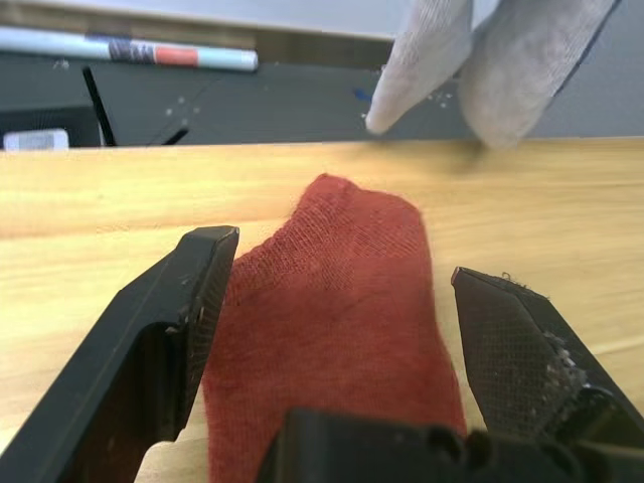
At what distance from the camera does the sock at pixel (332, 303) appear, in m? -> 0.133 m.
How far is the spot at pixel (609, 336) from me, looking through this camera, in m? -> 0.163 m.
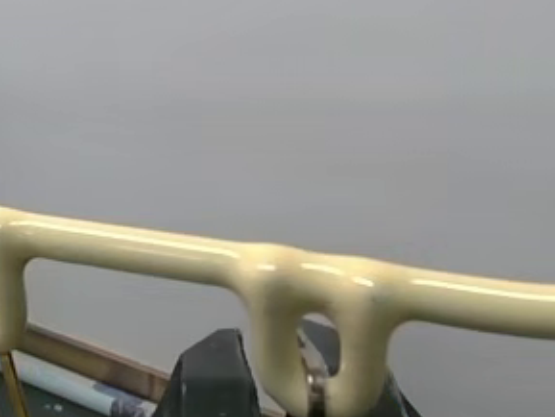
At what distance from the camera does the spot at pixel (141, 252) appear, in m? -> 0.076 m.
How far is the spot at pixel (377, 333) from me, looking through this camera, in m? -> 0.071 m.
